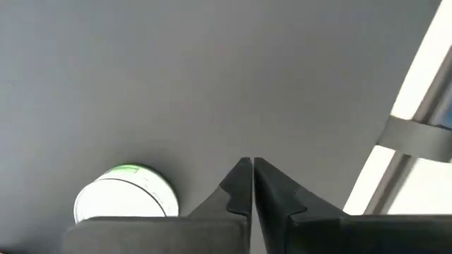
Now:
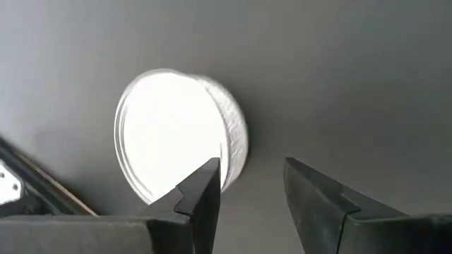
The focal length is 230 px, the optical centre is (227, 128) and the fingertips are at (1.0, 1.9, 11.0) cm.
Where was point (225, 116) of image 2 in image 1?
[153, 194]
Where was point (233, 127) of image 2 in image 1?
[161, 198]
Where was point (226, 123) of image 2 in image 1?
[156, 199]
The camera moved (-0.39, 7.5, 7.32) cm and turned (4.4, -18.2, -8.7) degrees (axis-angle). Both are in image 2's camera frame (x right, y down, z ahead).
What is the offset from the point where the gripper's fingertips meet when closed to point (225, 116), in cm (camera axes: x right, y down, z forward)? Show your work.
Match in image 1: (153, 194)
Lens distortion: small
Corrected for the turn = (153, 194) rotated by (-4.4, 18.2, 8.7) degrees = (217, 203)
Parallax in y = 203 - 116 = 87 px
Pixels from centre = 203 - 128 = 75 px
Depth = (focal length × move down - pixels from centre × move ahead) / parallax = (230 × 7.5 - 75 × 7.32) / 87 = (1725 - 549) / 87 = 1176 / 87 = 13.5 cm
Right of the camera = (x - centre x) × depth / focal length = (225 - 227) × 13.5 / 230 = -0.1 cm
Down from the camera = (y - centre y) × depth / focal length = (116 - 128) × 13.5 / 230 = -0.7 cm
From the fingertips = (right, down, depth) - fingertips = (-0.1, -0.7, 13.5) - (1.0, 1.9, 11.0) = (-1.1, -2.6, 2.5) cm
Between the fingers? no
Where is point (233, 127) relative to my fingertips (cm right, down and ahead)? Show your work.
Match in image 1: (161, 198)
Lens distortion: small
Corrected for the turn = (161, 198) rotated by (-4.4, 18.2, 8.7) degrees = (224, 209)
Parallax in y = 209 - 127 = 82 px
Pixels from centre = 209 - 128 = 81 px
Depth = (focal length × move down - pixels from centre × move ahead) / parallax = (230 × 7.5 - 81 × 7.32) / 82 = (1725 - 592.92) / 82 = 1132.08 / 82 = 13.8 cm
Right of the camera = (x - centre x) × depth / focal length = (233 - 227) × 13.8 / 230 = 0.4 cm
Down from the camera = (y - centre y) × depth / focal length = (127 - 128) × 13.8 / 230 = -0.1 cm
From the fingertips = (right, down, depth) - fingertips = (0.4, -0.1, 13.8) - (1.0, 1.9, 11.0) = (-0.6, -2.0, 2.8) cm
Between the fingers? no
